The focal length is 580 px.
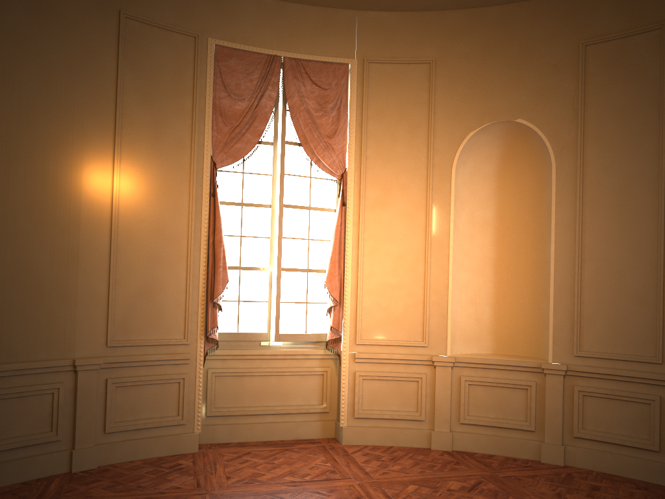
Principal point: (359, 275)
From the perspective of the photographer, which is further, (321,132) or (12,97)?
(321,132)

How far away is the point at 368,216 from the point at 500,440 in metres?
2.45

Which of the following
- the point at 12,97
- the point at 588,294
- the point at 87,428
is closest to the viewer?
the point at 12,97

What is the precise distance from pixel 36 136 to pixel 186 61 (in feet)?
4.89

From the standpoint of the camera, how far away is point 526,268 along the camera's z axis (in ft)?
18.8

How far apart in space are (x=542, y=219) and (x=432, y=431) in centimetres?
230

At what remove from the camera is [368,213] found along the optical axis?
5.65 m

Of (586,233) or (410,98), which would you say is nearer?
(586,233)

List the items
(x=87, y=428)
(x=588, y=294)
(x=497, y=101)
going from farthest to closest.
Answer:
(x=497, y=101) → (x=588, y=294) → (x=87, y=428)

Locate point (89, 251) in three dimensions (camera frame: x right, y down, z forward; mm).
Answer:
(-2186, -197, 4666)

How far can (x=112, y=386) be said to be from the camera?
4776 mm

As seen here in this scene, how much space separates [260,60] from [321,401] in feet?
11.1

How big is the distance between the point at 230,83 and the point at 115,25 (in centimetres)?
105

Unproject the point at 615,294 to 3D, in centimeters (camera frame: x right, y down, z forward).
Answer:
(220, 16, 494)

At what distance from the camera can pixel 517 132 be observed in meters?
5.61

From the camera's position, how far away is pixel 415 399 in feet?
18.3

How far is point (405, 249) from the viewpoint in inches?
222

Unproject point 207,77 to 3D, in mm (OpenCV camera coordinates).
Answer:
(-1387, -1815, 5268)

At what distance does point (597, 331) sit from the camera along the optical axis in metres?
5.01

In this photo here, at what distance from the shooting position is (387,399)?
221 inches

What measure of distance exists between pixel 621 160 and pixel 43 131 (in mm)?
4703

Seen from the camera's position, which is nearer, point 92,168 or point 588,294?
point 92,168

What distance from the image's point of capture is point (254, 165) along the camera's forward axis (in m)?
5.66
